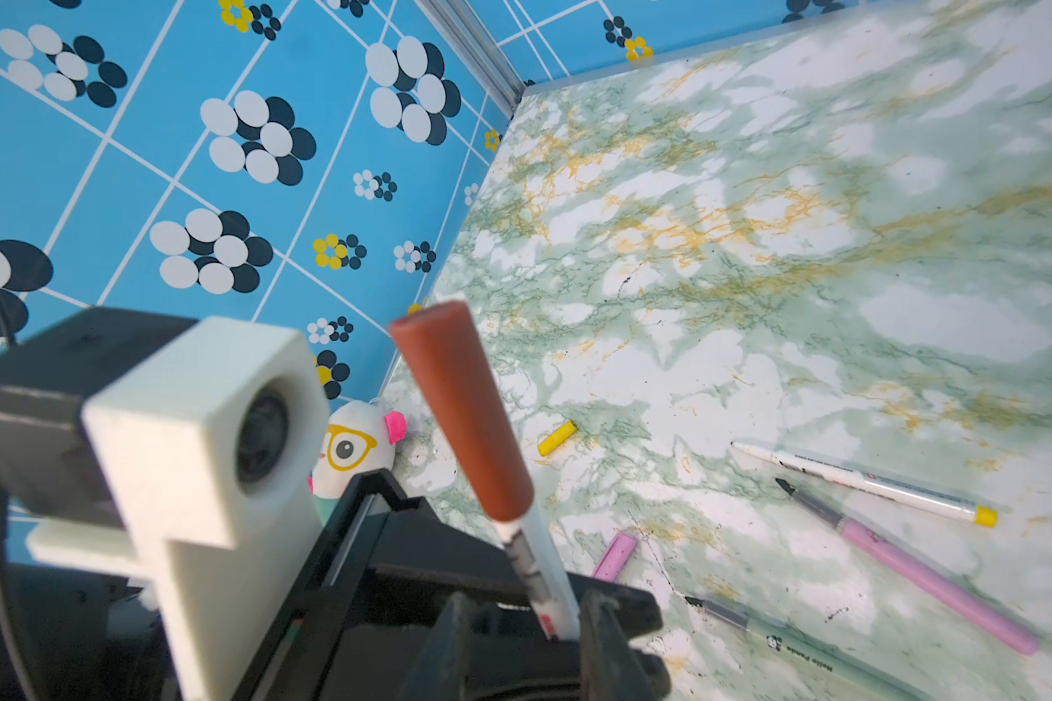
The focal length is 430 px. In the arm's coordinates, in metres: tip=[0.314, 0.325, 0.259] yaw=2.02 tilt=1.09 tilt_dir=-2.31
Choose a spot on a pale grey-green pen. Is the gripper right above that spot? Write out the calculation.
Pale grey-green pen: at (765, 633)
Spot straight below the gripper: (537, 618)
Offset right in the image ~ 0.012 m
Offset up in the image ~ -0.005 m
Image right, in the arm's axes = (cos(yaw), sin(yaw)) = (cos(2.02), sin(2.02)) = (-0.434, 0.901)
Image up, in the arm's axes = (-sin(yaw), cos(yaw)) = (-0.901, -0.434)
Move = offset right * image right + offset up * image up = 0.012 * (-0.434, 0.901) + (-0.005) * (-0.901, -0.434) = (-0.001, 0.013) m
Goal = tip + move = (0.314, 0.325) + (-0.001, 0.013) = (0.313, 0.338) m
Distance to move = sqrt((-0.001)**2 + 0.013**2) = 0.013 m
Lined up (within 0.02 m)? 0.013 < 0.02, so yes
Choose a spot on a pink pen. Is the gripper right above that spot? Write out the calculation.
Pink pen: at (966, 604)
Spot straight below the gripper: (537, 618)
Offset right in the image ~ 0.105 m
Offset up in the image ~ 0.008 m
Image right, in the arm's axes = (cos(yaw), sin(yaw)) = (cos(2.02), sin(2.02)) = (-0.434, 0.901)
Image up, in the arm's axes = (-sin(yaw), cos(yaw)) = (-0.901, -0.434)
Move = offset right * image right + offset up * image up = 0.105 * (-0.434, 0.901) + 0.008 * (-0.901, -0.434) = (-0.053, 0.091) m
Goal = tip + move = (0.314, 0.325) + (-0.053, 0.091) = (0.261, 0.416) m
Distance to move = sqrt((-0.053)**2 + 0.091**2) = 0.105 m
Lined up (within 0.02 m)? 0.105 >= 0.02, so no
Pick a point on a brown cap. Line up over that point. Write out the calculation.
Brown cap: at (434, 336)
Spot straight below the gripper: (537, 618)
Offset right in the image ~ 0.022 m (measured in the arm's xy plane; from this camera angle, the point appears left of the landing spot)
Offset up in the image ~ 0.033 m
Image right, in the arm's axes = (cos(yaw), sin(yaw)) = (cos(2.02), sin(2.02)) = (-0.434, 0.901)
Image up, in the arm's axes = (-sin(yaw), cos(yaw)) = (-0.901, -0.434)
Move = offset right * image right + offset up * image up = 0.022 * (-0.434, 0.901) + 0.033 * (-0.901, -0.434) = (-0.039, 0.005) m
Goal = tip + move = (0.314, 0.325) + (-0.039, 0.005) = (0.275, 0.330) m
Distance to move = sqrt((-0.039)**2 + 0.005**2) = 0.039 m
Lined up already (within 0.02 m)? 0.039 >= 0.02, so no
